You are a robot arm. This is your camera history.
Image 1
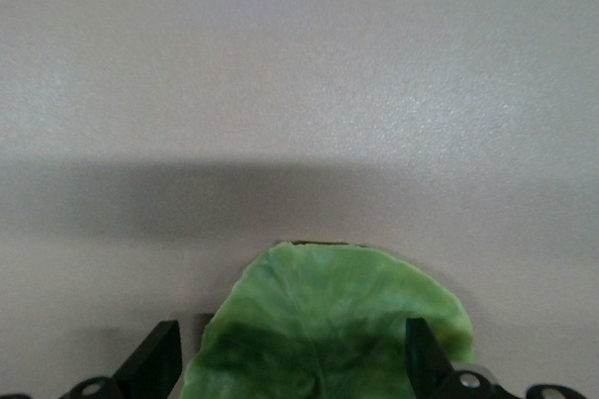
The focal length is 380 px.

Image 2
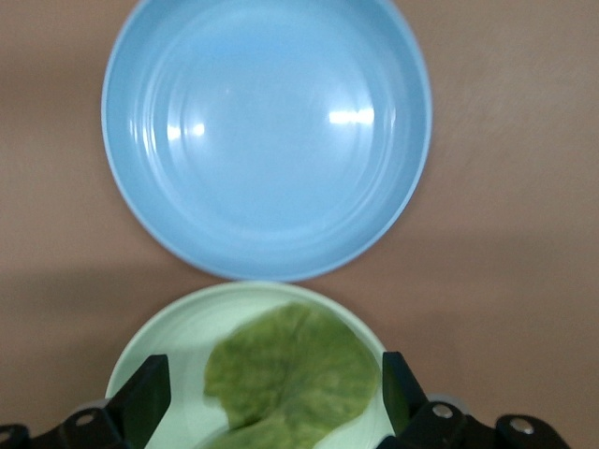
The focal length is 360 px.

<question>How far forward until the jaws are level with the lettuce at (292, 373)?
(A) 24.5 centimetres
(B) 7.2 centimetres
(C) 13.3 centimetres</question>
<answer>(B) 7.2 centimetres</answer>
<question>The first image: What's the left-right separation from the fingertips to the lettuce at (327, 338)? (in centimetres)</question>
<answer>right by 1.4 centimetres</answer>
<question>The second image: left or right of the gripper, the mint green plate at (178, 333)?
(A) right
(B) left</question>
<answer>(B) left</answer>
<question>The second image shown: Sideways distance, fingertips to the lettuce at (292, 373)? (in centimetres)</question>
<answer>right by 0.5 centimetres</answer>
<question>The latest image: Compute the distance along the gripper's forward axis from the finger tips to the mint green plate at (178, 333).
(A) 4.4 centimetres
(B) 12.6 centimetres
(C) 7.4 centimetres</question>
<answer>(C) 7.4 centimetres</answer>
